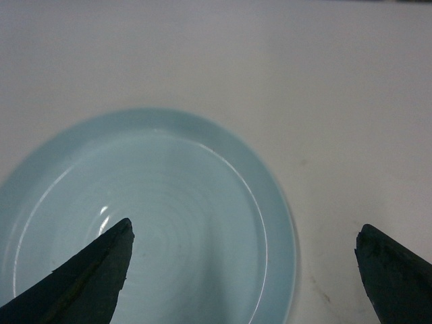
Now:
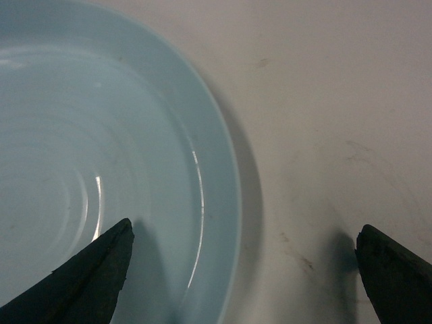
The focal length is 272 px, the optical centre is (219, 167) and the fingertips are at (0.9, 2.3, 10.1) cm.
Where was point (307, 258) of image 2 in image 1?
[326, 294]
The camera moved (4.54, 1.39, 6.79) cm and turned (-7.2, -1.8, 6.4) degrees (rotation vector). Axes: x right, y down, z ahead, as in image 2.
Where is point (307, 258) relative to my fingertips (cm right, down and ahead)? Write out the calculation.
Same point in image 1: (326, 294)
Lens distortion: small
With the camera's turn undone = (326, 294) rotated by (7.2, 1.8, -6.4) degrees = (342, 243)
Disparity in x = 342 - 307 = 35 px
Pixels from centre = 342 - 219 = 123 px
Depth = (focal length * move right - pixels from centre * move ahead) / disparity = (272 * 4.54 - 123 * 6.79) / 35 = (1234.88 - 835.17) / 35 = 399.71 / 35 = 11.4 cm
Right of the camera = (x - centre x) * depth / focal length = (307 - 219) * 11.4 / 272 = 3.7 cm
Down from the camera = (y - centre y) * depth / focal length = (258 - 167) * 11.4 / 272 = 3.8 cm
Offset = (right, down, depth) - fingertips = (3.7, 3.8, 11.4) - (0.9, 2.3, 10.1) = (2.8, 1.5, 1.3) cm
Between the fingers? no
